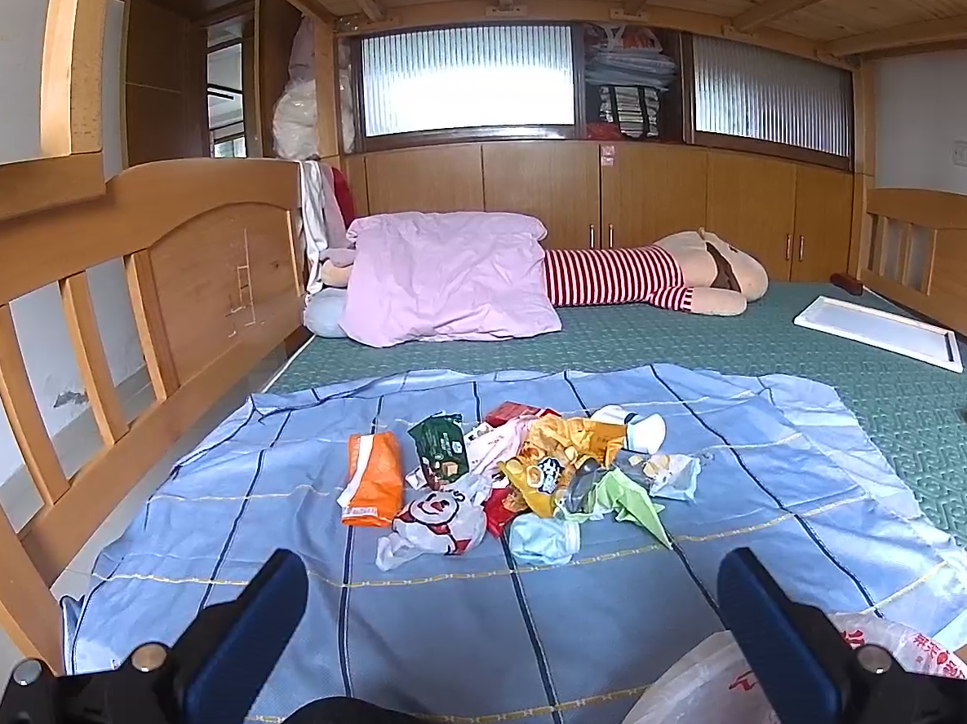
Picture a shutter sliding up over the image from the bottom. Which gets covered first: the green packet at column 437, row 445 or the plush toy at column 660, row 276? the green packet
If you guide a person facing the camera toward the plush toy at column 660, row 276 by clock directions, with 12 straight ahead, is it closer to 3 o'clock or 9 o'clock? 9 o'clock
